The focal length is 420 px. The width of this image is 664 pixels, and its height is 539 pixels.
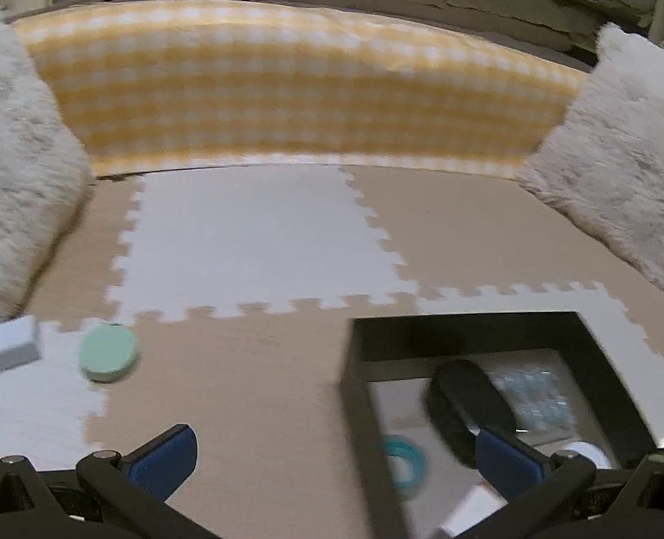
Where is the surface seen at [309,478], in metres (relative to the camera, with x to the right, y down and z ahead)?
(-0.015, 0.132, 0.245)

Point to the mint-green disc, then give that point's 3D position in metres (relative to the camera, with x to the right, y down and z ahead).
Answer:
(108, 353), at (-0.172, 0.060, 0.288)

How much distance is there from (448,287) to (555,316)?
131 mm

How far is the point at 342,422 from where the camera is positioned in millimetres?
282

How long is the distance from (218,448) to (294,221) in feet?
0.940

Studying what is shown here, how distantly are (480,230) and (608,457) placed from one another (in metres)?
0.337

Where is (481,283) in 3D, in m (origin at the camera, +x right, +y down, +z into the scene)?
(0.160, 0.013, 0.433)

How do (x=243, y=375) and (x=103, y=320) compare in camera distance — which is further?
(x=103, y=320)

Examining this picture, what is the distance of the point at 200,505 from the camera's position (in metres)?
0.220

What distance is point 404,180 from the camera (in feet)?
1.997

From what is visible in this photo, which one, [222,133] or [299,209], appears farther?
[222,133]

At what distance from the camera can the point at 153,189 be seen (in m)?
0.512

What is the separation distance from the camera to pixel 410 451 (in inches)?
10.07

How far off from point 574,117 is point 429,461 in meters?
0.607

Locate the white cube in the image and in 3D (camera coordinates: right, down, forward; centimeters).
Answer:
[15,350], at (-25.7, 5.5, 26.6)

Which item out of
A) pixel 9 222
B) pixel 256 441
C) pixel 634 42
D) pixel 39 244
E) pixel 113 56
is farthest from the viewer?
pixel 634 42

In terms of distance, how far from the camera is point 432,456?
0.263 m

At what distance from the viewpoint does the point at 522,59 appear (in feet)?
1.809

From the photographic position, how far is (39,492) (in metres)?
0.063
